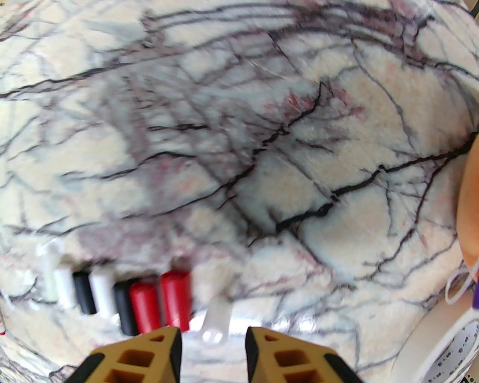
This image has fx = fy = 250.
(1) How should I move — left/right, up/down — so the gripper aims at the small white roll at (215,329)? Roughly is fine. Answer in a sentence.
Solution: That's 0 in to the left and 2 in down.
